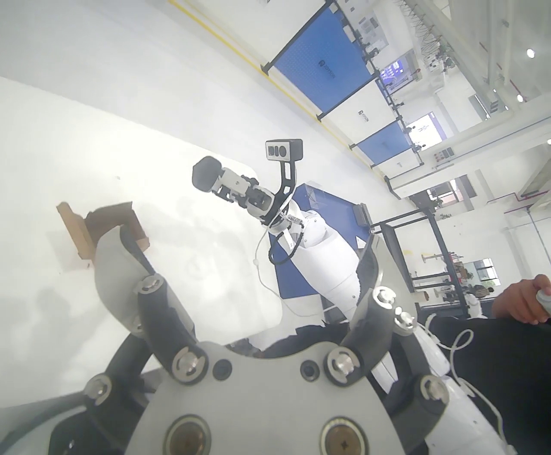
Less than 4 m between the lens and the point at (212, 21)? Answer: yes
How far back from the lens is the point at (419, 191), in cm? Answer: about 584.5 cm
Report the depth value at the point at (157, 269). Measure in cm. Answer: about 46.2 cm
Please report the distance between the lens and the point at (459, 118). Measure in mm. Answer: about 4723 mm
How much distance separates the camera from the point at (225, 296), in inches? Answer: about 22.3 in
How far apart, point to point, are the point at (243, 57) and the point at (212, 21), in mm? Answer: about 522 mm
